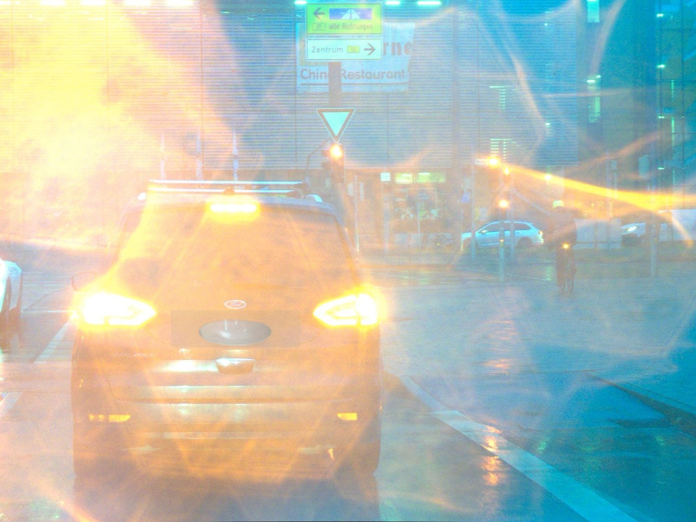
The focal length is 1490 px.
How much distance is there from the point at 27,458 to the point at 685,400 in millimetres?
6575

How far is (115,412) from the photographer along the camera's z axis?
805cm

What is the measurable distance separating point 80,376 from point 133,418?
368 mm

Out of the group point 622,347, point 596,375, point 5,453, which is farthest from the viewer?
point 622,347

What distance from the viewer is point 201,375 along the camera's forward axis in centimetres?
808

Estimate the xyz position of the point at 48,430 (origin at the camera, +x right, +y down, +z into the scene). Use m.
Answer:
(-1.60, 0.90, 7.97)

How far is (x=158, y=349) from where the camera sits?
810cm

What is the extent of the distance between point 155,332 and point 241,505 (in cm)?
105

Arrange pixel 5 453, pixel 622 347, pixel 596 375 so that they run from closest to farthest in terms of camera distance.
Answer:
1. pixel 5 453
2. pixel 596 375
3. pixel 622 347

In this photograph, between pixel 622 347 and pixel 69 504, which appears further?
pixel 622 347

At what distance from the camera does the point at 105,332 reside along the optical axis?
805 centimetres

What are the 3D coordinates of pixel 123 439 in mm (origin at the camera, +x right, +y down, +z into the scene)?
(-1215, 960, 8060)

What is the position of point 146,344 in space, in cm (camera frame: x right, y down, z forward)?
(-109, 45, 810)

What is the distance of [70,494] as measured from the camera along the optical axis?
7.99 m

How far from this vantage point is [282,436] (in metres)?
8.11

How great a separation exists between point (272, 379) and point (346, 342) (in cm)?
45

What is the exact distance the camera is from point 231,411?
7995 millimetres

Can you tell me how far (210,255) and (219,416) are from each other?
34.5 inches

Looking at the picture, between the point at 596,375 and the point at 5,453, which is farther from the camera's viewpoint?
the point at 596,375

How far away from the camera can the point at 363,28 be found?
31.6 meters

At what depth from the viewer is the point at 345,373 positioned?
817cm

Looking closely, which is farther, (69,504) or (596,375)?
(596,375)

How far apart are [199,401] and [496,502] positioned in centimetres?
172
